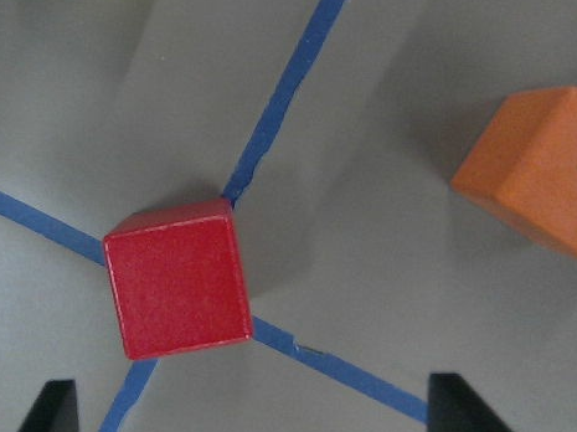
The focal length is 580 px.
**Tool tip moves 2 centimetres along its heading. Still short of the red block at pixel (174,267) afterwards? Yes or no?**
Yes

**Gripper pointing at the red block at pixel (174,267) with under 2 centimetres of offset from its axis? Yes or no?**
No

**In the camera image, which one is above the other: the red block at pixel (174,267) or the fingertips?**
The red block at pixel (174,267)

